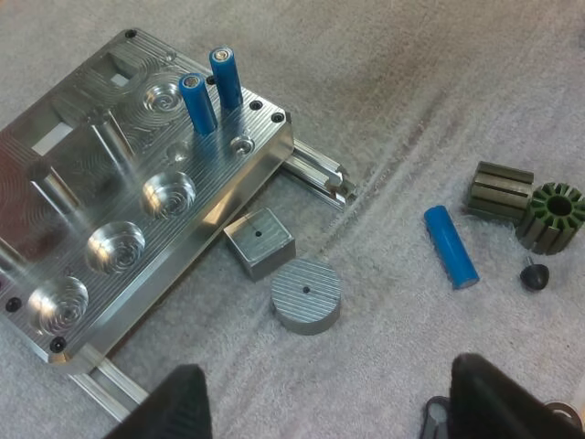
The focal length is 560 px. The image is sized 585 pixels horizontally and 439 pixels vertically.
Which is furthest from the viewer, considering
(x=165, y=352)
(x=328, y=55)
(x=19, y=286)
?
(x=328, y=55)

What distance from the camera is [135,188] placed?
0.409m

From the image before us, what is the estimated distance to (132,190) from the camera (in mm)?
408

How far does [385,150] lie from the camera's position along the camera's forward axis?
18.94 inches

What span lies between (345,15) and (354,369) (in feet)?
1.177

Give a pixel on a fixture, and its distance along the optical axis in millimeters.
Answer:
[120, 201], 404 millimeters

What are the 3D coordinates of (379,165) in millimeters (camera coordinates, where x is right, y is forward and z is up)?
(64, 473, 54)

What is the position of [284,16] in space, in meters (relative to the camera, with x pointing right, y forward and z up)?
(-0.020, 0.568, 0.216)

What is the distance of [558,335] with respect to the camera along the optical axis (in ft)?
1.296

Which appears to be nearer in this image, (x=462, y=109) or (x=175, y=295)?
(x=175, y=295)

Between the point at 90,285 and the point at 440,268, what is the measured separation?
0.827 ft

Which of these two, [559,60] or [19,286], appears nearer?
[19,286]

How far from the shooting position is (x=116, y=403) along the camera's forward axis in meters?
0.368

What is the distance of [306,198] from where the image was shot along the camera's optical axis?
464 mm

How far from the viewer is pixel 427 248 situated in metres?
0.434

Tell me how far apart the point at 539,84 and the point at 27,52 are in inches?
19.62

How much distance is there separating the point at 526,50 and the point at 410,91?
11.8 cm

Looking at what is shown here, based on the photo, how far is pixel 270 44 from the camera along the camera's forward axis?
551 millimetres
